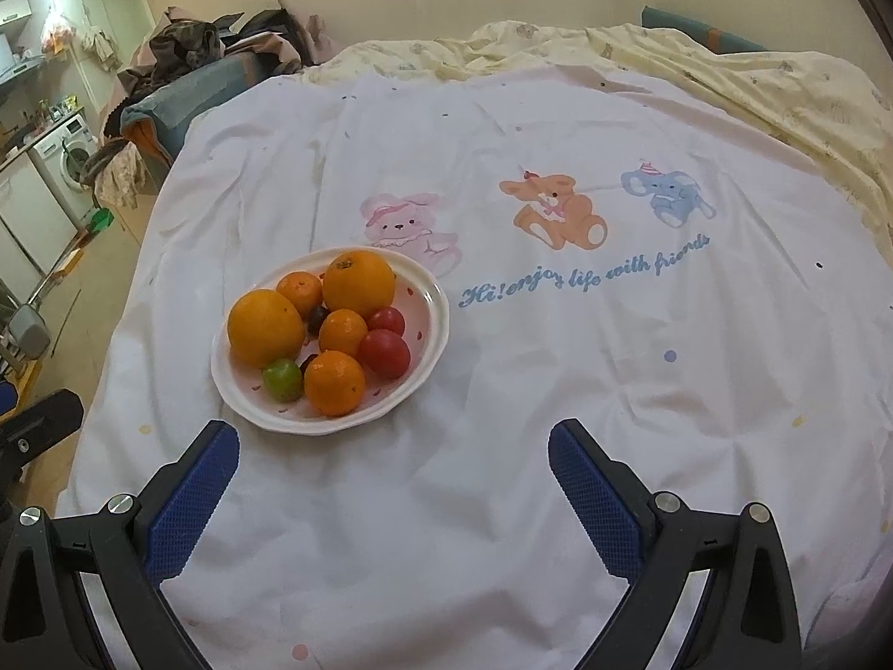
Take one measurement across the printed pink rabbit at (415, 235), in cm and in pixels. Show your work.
Real span ~ 9.6 cm
Edges: (366, 235), (457, 235)
Apparent span = 457 - 366 = 91 px
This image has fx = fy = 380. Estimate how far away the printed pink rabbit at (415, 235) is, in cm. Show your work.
Depth = focal length * real span / apparent span = 380 * 9.6 / 91 = 40.1 cm
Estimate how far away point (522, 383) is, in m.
0.240
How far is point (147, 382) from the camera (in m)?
0.285
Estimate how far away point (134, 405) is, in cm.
26.9
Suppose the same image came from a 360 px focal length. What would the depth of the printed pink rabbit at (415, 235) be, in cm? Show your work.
Depth = focal length * real span / apparent span = 360 * 9.6 / 91 = 38.0 cm
